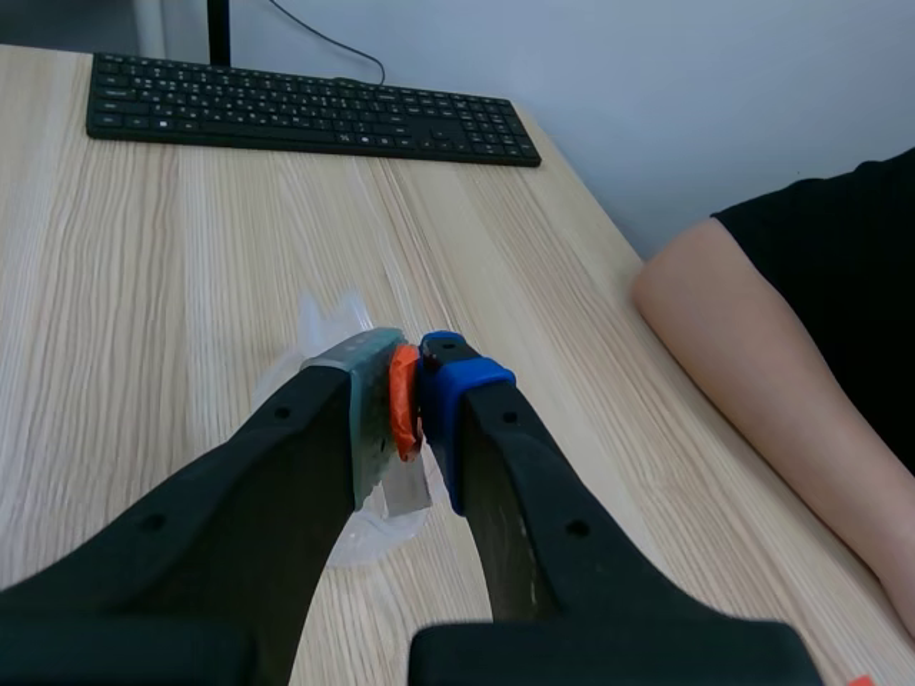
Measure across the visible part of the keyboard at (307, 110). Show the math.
Real size ≈ 40.7 cm
Edges: (89, 95), (523, 126)
Size in the image = √((523 - 89)² + (126 - 95)²) = 435 px
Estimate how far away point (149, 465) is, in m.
0.283
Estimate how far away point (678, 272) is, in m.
0.426
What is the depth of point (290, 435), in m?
0.082
